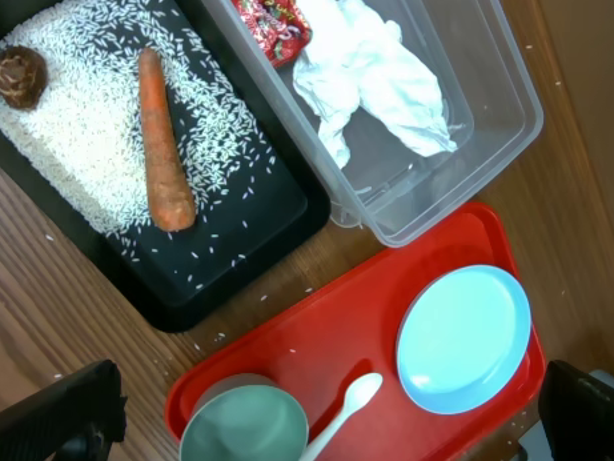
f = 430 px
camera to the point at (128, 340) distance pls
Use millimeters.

402 mm

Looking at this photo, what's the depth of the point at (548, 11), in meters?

0.451 m

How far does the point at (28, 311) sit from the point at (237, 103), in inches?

9.8 in

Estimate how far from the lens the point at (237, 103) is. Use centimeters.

38.4 cm

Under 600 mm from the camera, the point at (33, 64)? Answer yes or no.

yes

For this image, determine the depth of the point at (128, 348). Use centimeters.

40.3 cm

